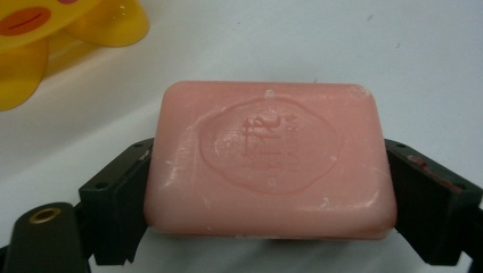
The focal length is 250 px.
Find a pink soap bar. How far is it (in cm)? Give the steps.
Pixel: (269, 170)
Edges: (151, 157), (386, 162)
Size in the image = sqrt((386 - 151)^2 + (162 - 157)^2) = 235 px
Real size ≈ 6.7 cm
Depth = focal length * real size / size in the image = 250 * 6.7 / 235 = 7.1 cm
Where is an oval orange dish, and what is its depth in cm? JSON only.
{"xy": [107, 23], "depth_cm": 11.6}
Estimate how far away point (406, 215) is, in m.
0.072
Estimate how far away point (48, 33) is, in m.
0.092
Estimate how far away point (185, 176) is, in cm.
6.6
